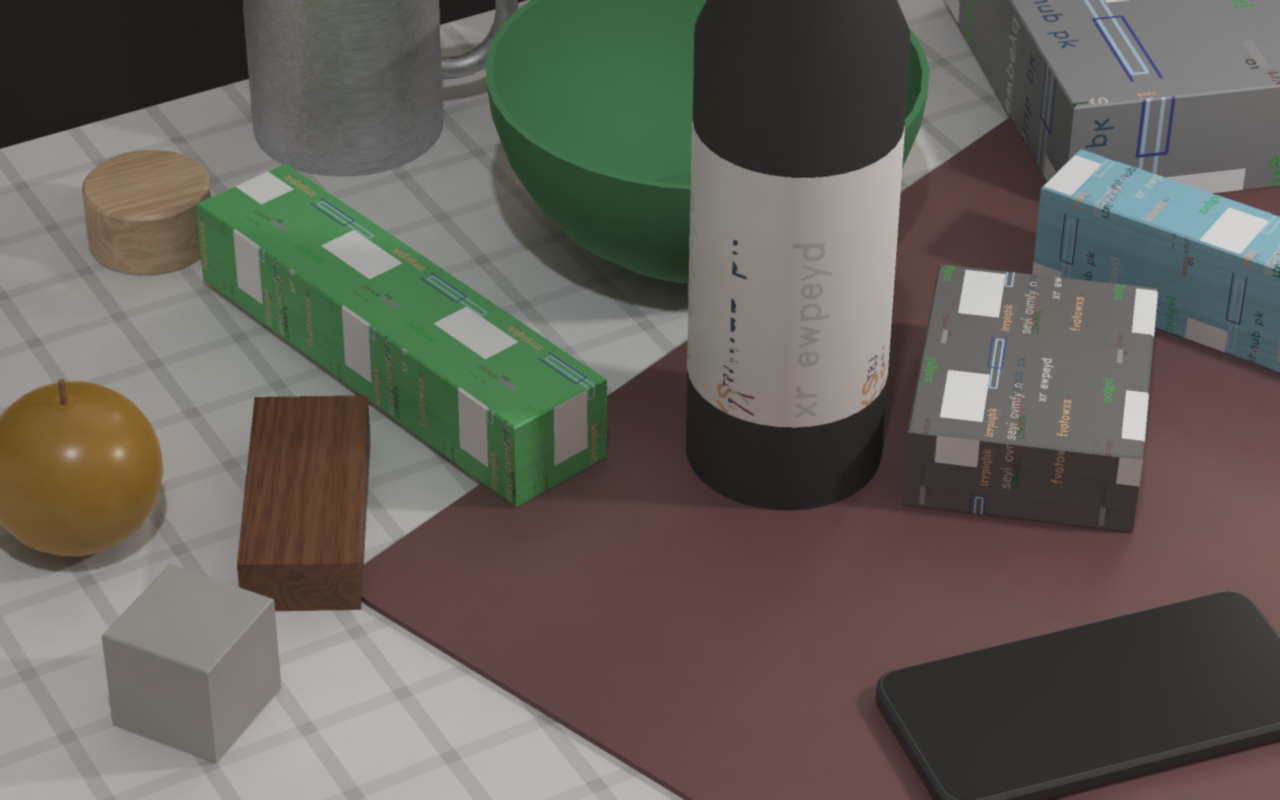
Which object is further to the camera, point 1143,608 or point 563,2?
point 563,2

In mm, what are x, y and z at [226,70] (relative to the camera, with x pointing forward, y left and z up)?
(1647, 218, 174)

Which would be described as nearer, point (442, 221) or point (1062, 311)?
point (1062, 311)

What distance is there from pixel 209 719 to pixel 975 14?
55.7 centimetres

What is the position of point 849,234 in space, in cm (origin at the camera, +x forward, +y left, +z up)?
(110.9, -7.4, 5.9)

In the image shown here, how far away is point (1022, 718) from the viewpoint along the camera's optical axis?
1.079 meters

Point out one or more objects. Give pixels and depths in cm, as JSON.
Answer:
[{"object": "block", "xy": [192, 662], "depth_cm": 105.2}]

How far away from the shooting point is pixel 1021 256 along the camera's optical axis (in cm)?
131.5

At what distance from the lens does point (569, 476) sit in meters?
1.194

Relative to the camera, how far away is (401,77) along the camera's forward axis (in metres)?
1.346

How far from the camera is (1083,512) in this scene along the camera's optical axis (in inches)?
46.04

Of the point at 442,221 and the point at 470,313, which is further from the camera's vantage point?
the point at 442,221

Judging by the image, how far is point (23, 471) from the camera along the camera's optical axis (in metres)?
1.123

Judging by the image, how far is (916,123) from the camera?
4.127 feet

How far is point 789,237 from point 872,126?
0.165 ft

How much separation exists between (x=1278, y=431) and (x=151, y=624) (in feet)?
1.470

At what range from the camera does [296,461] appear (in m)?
1.171

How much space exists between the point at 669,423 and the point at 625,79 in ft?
0.671
